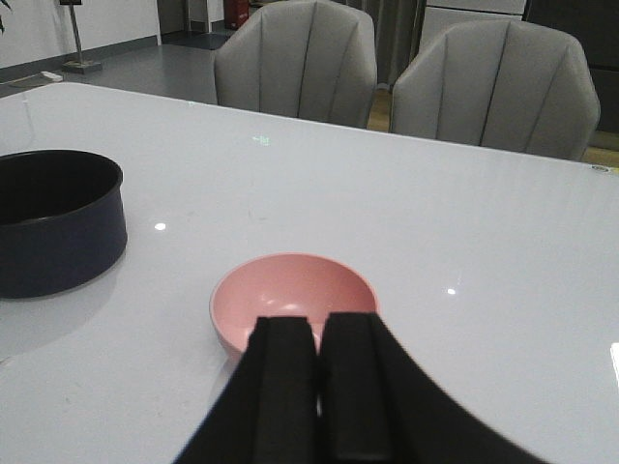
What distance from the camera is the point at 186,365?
393mm

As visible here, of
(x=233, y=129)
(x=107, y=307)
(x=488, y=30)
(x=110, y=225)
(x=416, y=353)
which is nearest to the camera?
(x=416, y=353)

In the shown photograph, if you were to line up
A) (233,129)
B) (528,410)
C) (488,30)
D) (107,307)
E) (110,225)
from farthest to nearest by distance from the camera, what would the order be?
(488,30) > (233,129) > (110,225) > (107,307) > (528,410)

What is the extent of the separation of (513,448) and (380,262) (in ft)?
1.55

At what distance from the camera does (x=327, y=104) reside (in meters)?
1.38

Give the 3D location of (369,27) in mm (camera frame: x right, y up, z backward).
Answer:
(173, 531, -1314)

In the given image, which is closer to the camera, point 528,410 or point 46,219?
point 528,410

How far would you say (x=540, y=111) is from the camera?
1.17m

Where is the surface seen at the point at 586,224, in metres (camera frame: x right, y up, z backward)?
(0.370, -0.005, -0.636)

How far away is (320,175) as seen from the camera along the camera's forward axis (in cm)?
73.0

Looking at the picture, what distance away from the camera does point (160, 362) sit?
394 millimetres

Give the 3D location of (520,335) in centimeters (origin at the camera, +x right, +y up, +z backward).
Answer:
(19.8, -10.7, -44.5)

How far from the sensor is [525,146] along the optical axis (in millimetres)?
1205

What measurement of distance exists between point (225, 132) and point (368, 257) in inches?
17.30

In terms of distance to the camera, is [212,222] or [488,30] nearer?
[212,222]

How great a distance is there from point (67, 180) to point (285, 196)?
0.27 metres

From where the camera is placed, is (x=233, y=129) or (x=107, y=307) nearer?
(x=107, y=307)

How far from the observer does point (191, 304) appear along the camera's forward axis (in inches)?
17.97

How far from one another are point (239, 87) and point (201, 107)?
435 mm

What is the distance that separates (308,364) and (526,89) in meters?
1.27

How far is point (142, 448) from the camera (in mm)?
328

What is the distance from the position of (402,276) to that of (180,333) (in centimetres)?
23.7

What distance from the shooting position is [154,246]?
0.54 metres
